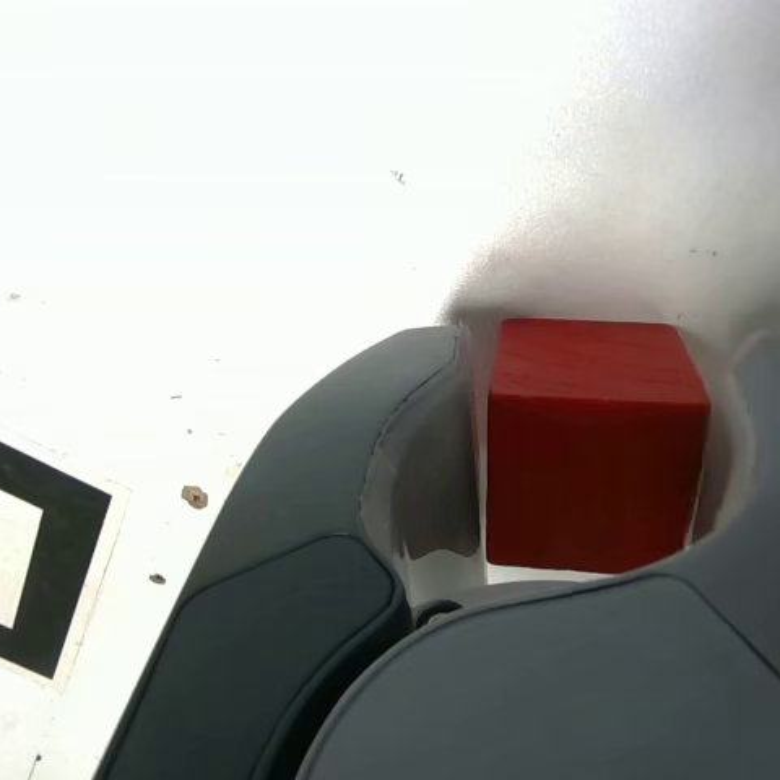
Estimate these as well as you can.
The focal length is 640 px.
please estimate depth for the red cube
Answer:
Approx. 0.112 meters
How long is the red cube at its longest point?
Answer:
Approx. 0.055 meters
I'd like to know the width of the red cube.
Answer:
Approx. 0.039 meters
